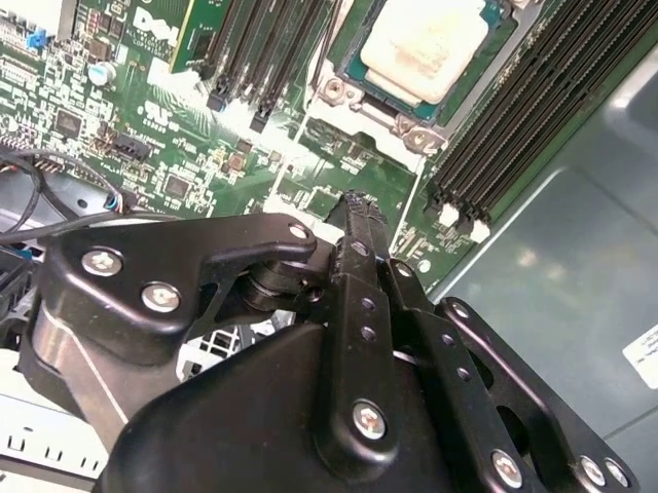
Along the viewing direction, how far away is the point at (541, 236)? 19.4 centimeters
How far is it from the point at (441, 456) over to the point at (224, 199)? 18.0 centimeters
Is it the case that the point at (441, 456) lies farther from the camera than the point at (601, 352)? nope
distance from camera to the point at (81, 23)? 17.5 centimeters
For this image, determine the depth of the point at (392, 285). 11.7 centimeters
